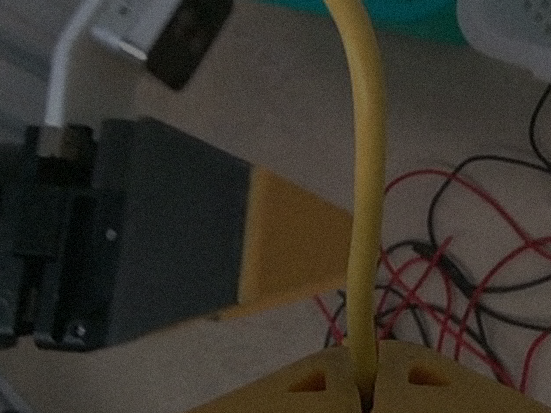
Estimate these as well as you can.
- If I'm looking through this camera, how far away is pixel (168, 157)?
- The camera depth at pixel (168, 157) is 7.4 in.
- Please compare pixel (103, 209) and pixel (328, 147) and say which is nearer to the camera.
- Of pixel (103, 209) and pixel (328, 147), the lower depth value goes to pixel (103, 209).
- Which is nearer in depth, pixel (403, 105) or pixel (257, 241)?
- For pixel (403, 105) versus pixel (257, 241), closer to the camera is pixel (257, 241).
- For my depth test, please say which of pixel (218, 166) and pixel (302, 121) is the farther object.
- Between pixel (218, 166) and pixel (302, 121), the one lying at greater depth is pixel (302, 121).
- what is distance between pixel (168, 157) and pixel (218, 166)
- The actual distance between pixel (168, 157) and pixel (218, 166) is close to 0.5 in.
